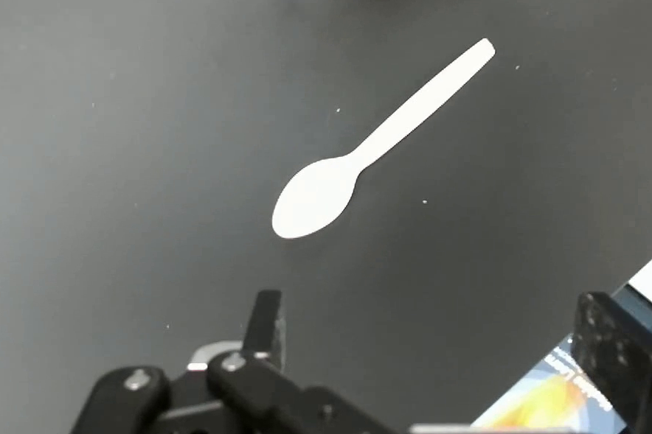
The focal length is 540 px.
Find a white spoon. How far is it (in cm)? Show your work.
Pixel: (319, 188)
Opposite edges: (277, 234), (443, 69)
Span in pixels = sqrt((443 - 277)**2 + (234 - 69)**2) = 234 px
Real span ~ 12.6 cm
Distance from the camera = focal length * real span / span in pixels = 540 * 12.6 / 234 = 29.1 cm
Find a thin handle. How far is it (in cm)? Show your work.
Pixel: (444, 85)
Opposite edges: (358, 160), (491, 45)
Span in pixels = sqrt((491 - 358)**2 + (160 - 45)**2) = 176 px
Real span ~ 9.0 cm
Distance from the camera = focal length * real span / span in pixels = 540 * 9.0 / 176 = 27.6 cm
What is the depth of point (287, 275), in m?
0.317
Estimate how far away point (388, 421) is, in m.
0.354
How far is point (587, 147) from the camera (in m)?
0.297
